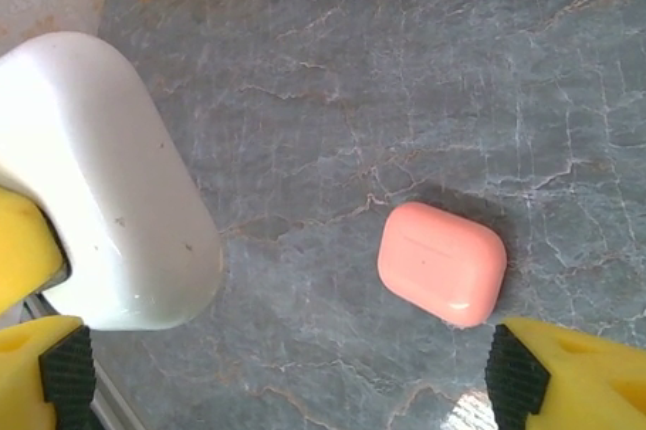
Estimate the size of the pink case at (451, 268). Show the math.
Physical span: about 5.6 cm
Edges: (381, 243), (500, 286)
Apparent span = sqrt((500 - 381)^2 + (286 - 243)^2) = 127 px
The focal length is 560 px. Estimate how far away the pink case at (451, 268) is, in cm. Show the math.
Depth = focal length * physical span / apparent span = 560 * 5.6 / 127 = 24.7 cm
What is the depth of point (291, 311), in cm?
33.4
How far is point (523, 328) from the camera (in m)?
0.084
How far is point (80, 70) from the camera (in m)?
0.091
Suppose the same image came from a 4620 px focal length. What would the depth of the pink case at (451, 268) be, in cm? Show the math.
Depth = focal length * physical span / apparent span = 4620 * 5.6 / 127 = 203.7 cm
